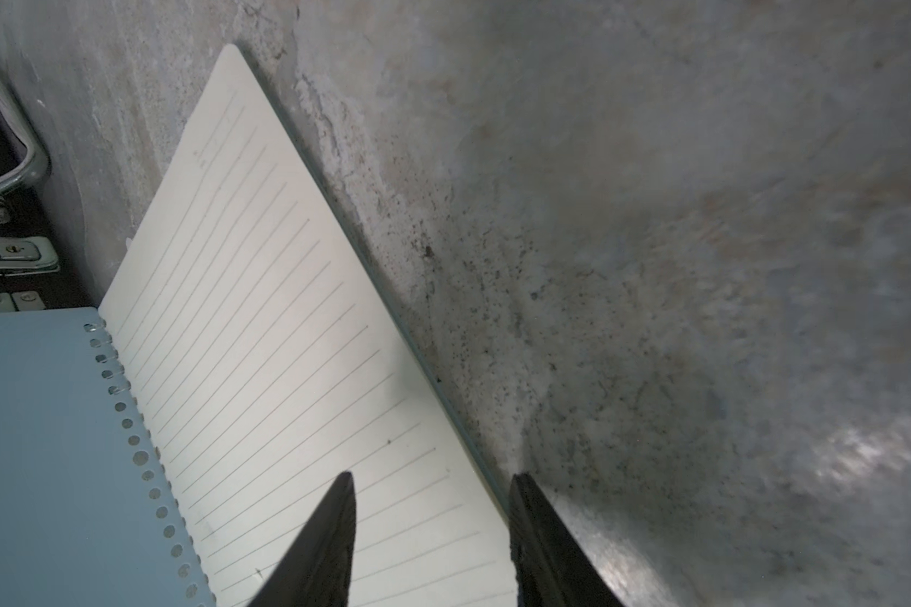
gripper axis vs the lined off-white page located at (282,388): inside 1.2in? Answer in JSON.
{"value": false}
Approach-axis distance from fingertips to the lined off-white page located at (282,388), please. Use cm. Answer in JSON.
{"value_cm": 5}
